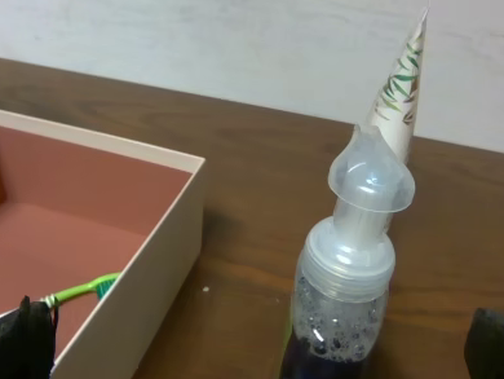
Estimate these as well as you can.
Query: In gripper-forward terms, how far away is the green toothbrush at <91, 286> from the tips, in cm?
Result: Looks like 17.4 cm.
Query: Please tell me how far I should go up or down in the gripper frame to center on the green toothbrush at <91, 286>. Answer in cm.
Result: The gripper should go 12.2 cm down.
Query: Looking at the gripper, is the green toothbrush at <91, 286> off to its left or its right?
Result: Left for the green toothbrush at <91, 286>.
